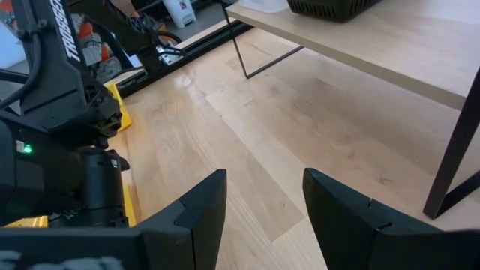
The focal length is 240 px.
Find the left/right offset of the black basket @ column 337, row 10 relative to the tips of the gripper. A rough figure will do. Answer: right 0.09 m
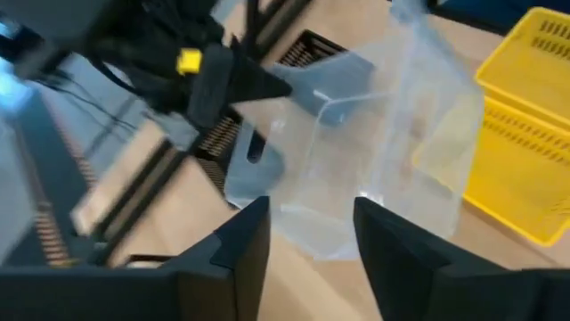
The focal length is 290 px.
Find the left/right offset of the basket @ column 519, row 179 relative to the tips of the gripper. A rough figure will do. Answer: right 0.26 m
